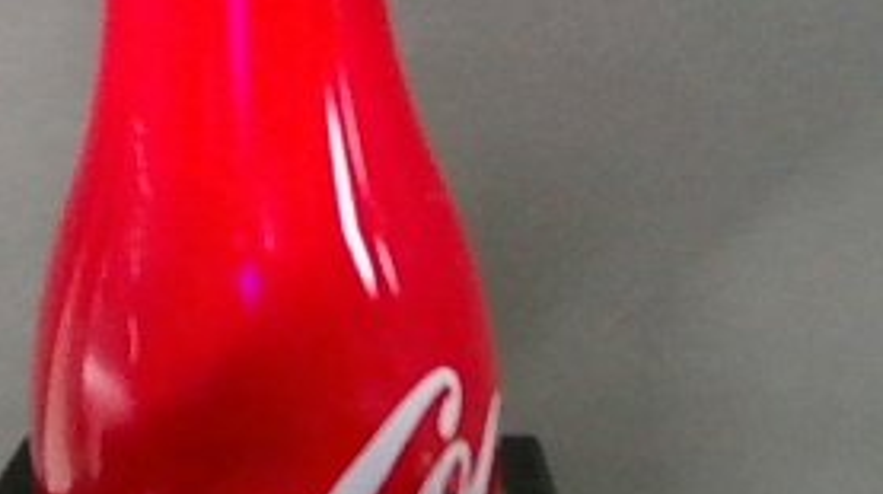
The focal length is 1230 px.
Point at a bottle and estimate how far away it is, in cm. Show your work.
Pixel: (269, 374)
Opposite edges: (62, 232), (463, 232)
Span in pixels = 463 - 62 = 401 px
True span ≈ 3.9 cm
Distance from the camera = focal length × true span / span in pixels = 1230 × 3.9 / 401 = 12.0 cm
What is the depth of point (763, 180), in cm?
21.6
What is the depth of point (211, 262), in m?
0.11
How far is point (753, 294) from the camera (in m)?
0.22
